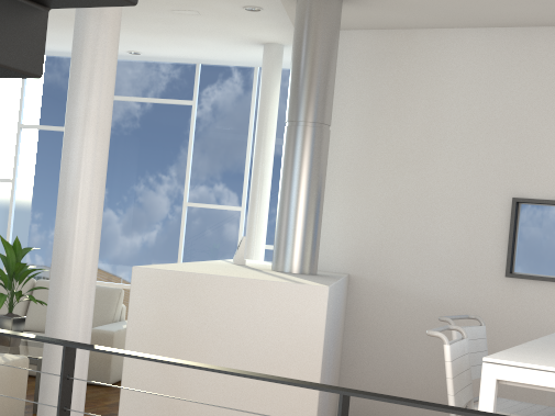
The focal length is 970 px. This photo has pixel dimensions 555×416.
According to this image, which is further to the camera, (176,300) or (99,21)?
(176,300)

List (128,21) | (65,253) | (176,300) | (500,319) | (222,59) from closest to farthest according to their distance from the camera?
(65,253)
(176,300)
(500,319)
(128,21)
(222,59)

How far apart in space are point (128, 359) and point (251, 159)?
4605 mm

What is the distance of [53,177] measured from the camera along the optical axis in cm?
836

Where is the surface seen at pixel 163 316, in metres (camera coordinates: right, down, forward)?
(-0.43, 0.41, 3.67)

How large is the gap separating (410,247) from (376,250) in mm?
187

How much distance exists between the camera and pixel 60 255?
300 cm

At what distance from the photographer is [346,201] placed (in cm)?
548

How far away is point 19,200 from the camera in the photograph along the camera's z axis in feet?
27.5

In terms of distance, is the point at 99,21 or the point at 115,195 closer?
the point at 99,21

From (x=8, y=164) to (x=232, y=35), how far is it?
2656 millimetres

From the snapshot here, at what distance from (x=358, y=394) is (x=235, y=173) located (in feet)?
20.5

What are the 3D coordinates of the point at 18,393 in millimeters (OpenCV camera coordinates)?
(-1177, 846, 4326)

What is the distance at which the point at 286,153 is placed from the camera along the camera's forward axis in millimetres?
4719

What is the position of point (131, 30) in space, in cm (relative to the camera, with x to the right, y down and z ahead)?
(-106, -129, 701)

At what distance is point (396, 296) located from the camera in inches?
210

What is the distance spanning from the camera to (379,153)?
543 centimetres

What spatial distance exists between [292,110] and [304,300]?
1.36 metres

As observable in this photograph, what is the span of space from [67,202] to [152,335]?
0.86m

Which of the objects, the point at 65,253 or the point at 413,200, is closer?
the point at 65,253

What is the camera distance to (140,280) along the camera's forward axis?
369 centimetres

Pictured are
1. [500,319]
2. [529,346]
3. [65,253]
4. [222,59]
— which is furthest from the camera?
[222,59]

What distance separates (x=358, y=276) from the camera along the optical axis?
17.8 feet
